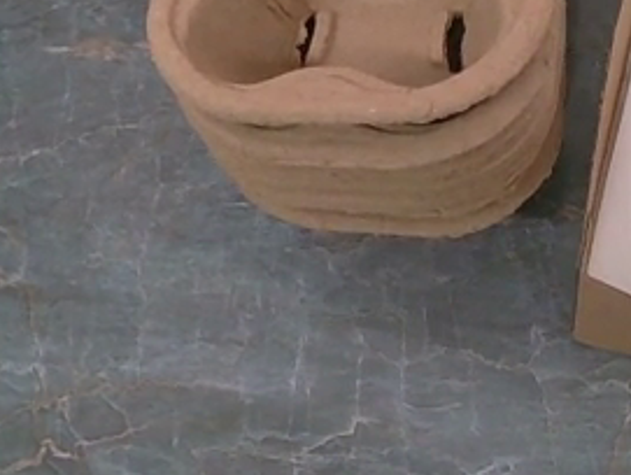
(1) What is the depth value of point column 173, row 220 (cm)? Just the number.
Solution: 33.8
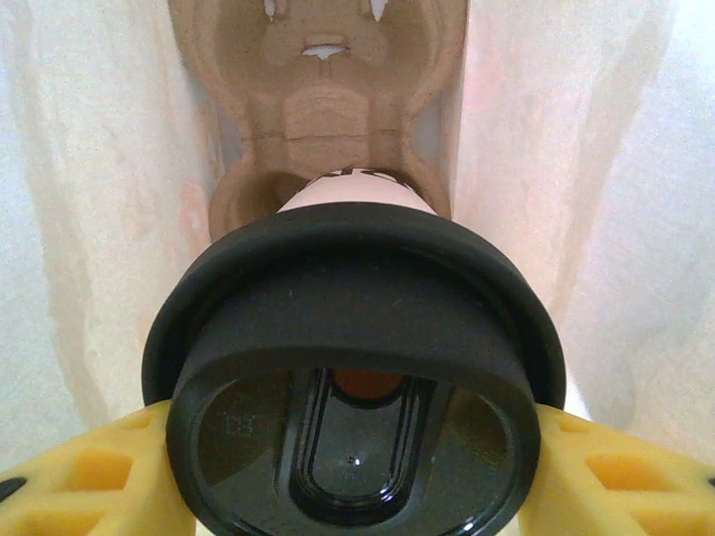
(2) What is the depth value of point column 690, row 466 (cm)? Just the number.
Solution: 6.6
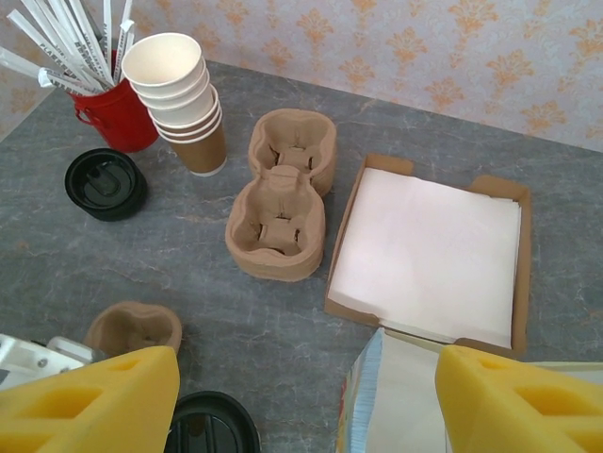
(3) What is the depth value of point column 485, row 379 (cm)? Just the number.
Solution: 7.2
